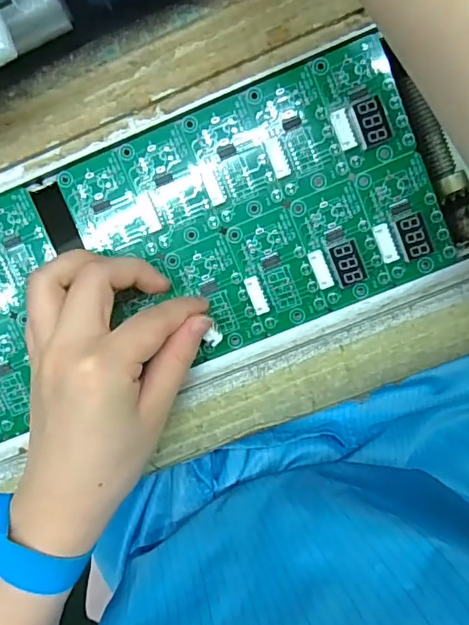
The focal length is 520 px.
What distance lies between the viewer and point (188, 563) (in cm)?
30.3

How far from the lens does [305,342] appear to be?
284 millimetres

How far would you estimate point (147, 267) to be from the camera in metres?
0.27

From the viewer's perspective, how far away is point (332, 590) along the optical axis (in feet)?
0.81

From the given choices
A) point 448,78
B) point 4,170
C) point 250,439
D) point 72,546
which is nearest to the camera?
point 448,78

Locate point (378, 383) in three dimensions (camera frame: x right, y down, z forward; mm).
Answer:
(78, 39, 283)

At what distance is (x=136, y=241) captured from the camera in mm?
287

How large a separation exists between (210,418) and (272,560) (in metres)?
0.09

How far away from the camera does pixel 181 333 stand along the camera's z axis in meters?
0.26

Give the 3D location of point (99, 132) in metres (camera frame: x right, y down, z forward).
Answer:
(-0.071, -0.094, 0.274)

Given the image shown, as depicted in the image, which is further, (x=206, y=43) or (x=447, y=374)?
(x=447, y=374)

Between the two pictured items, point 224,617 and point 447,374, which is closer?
point 224,617

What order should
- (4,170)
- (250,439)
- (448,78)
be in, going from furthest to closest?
(250,439) → (4,170) → (448,78)

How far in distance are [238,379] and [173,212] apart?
9.8 centimetres

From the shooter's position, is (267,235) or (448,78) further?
(267,235)

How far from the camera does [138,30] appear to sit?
0.856ft

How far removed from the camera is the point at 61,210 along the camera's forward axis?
289 mm

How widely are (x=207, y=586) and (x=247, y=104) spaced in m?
0.26

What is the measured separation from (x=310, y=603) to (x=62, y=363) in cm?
16.3

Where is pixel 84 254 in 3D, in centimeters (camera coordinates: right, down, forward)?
(-7.4, -2.9, 25.8)

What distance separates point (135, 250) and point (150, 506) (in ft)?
0.83

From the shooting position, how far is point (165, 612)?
27.2 centimetres

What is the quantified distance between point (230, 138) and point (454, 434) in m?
0.32
